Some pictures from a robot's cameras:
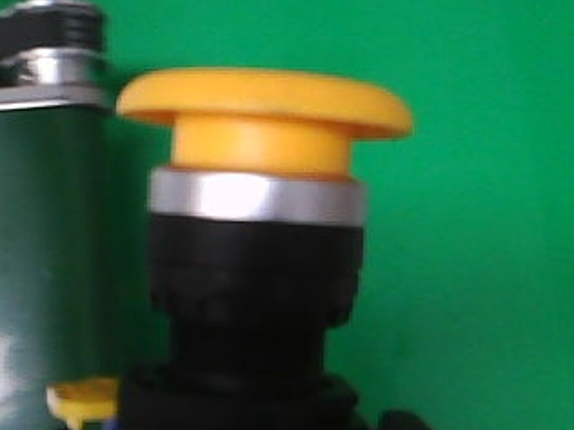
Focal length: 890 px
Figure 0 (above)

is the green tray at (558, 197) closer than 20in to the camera Yes.
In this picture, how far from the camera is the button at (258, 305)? Approximately 4.0in.
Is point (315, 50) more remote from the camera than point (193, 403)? Yes.
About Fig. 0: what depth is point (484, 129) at Approximately 12.3in.
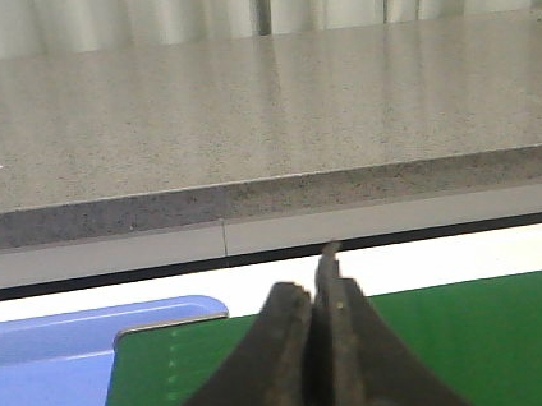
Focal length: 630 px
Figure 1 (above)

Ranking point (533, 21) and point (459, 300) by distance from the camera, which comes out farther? Point (533, 21).
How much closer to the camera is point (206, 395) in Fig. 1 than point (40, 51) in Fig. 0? 5.5in.
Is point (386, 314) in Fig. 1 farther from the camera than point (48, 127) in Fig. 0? Yes.
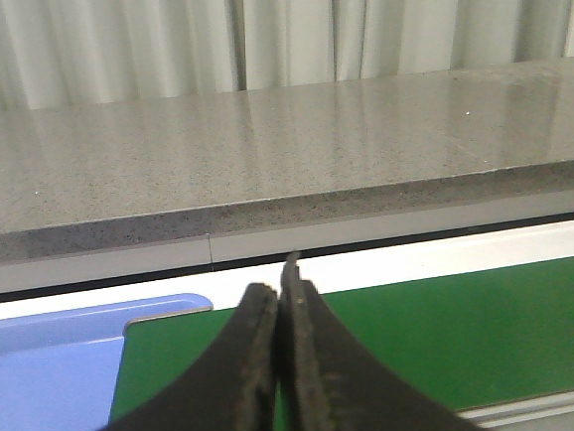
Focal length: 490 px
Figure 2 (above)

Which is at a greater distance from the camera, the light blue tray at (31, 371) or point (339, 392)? The light blue tray at (31, 371).
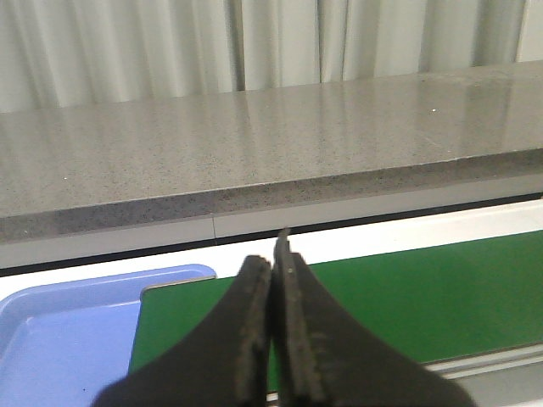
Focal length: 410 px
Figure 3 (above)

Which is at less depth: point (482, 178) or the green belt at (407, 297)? The green belt at (407, 297).
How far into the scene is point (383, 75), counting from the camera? Approximately 50.0in.
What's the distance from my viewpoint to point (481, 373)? Approximately 13.2in.
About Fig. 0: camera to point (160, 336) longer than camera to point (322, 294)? Yes.
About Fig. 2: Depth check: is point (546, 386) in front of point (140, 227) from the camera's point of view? Yes.
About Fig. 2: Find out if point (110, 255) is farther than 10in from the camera Yes.
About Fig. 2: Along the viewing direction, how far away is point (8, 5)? Approximately 39.2in.
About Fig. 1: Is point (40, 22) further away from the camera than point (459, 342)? Yes.
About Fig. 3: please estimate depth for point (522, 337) Approximately 13.7in.
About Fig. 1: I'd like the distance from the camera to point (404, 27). Approximately 45.9in.
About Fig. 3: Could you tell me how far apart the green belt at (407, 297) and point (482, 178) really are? Approximately 13.2in.
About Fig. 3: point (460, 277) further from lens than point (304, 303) Yes.
